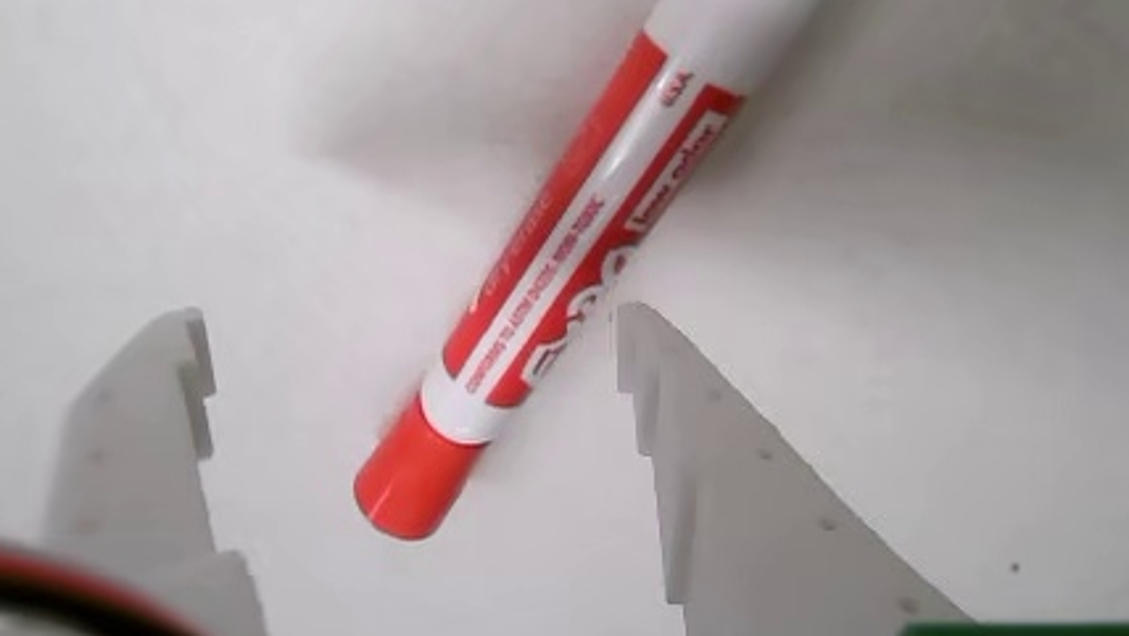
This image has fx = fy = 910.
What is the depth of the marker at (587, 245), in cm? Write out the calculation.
Real size ≈ 1.4 cm
Edges: (531, 209), (622, 268)
Size in pixels = √((622 − 531)² + (268 − 209)²) = 108 px
Distance = focal length × real size / size in pixels = 910 × 1.4 / 108 = 11.8 cm
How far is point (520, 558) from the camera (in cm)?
16.9
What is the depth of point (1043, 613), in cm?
17.7
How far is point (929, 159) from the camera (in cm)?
13.2
